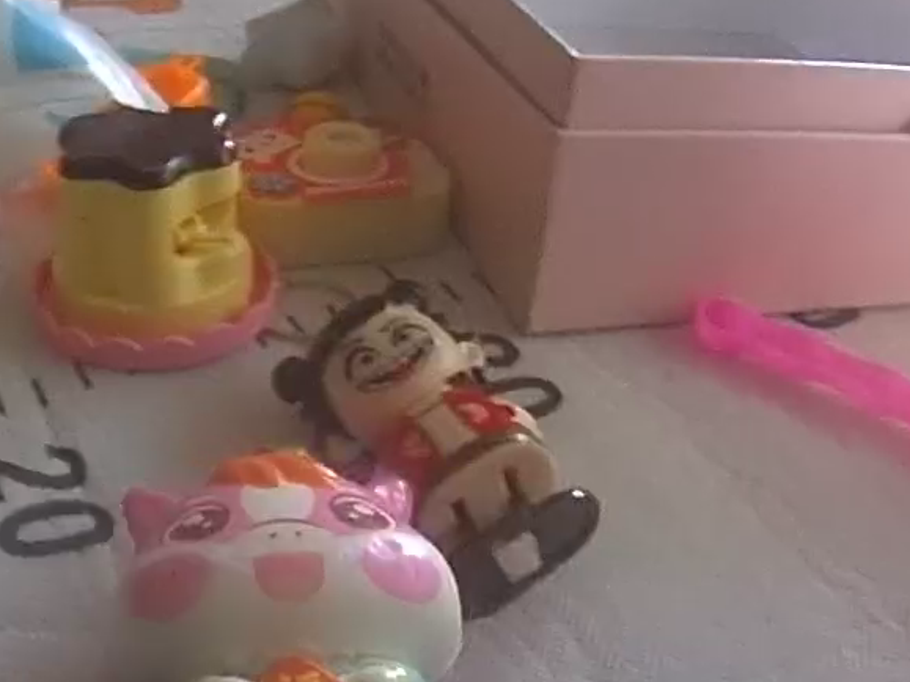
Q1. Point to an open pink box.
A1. (736, 102)

